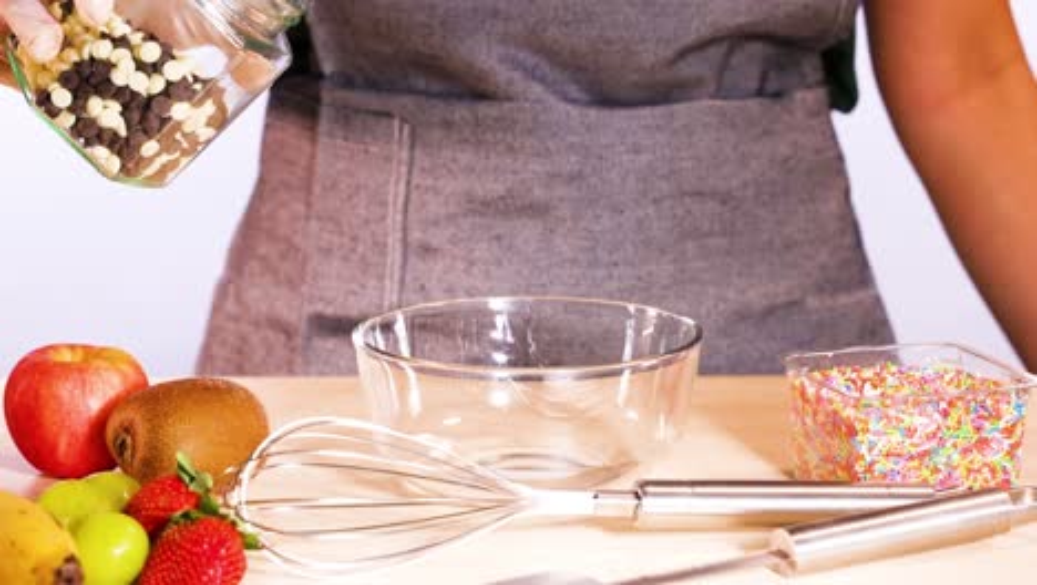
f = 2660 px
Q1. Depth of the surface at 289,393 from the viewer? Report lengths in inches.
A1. 48.5

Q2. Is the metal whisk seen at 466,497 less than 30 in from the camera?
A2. No.

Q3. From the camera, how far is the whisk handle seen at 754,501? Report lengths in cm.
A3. 103.6

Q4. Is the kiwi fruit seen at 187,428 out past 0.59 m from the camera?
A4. Yes.

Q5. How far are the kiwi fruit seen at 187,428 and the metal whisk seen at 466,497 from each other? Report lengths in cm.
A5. 11.6

